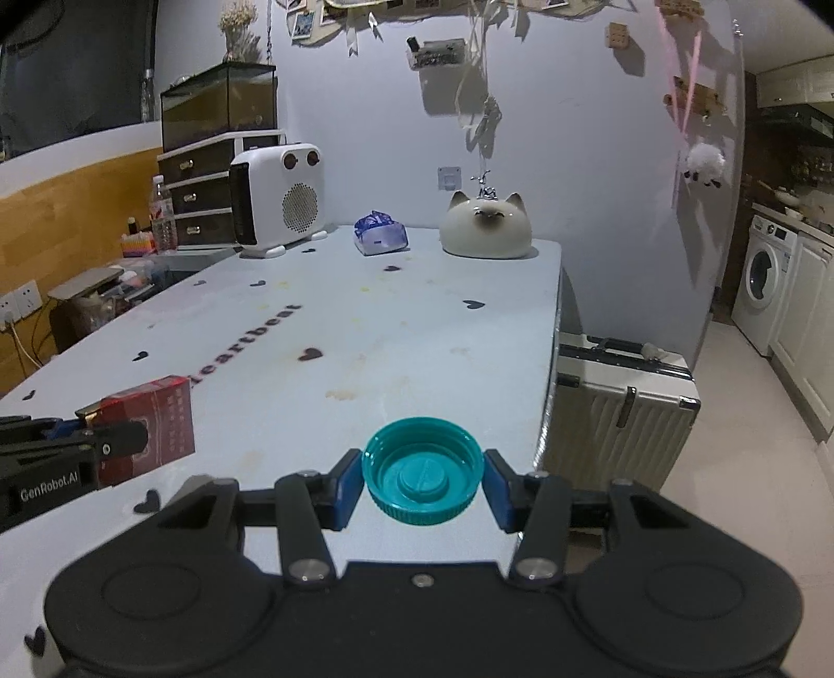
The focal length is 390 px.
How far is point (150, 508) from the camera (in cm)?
22.5
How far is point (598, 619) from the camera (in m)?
0.042
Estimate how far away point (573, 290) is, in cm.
87.1
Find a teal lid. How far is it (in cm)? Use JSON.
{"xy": [421, 464], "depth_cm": 13.7}
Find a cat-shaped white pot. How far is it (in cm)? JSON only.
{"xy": [479, 227], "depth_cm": 66.9}
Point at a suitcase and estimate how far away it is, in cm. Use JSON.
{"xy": [624, 410], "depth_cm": 72.1}
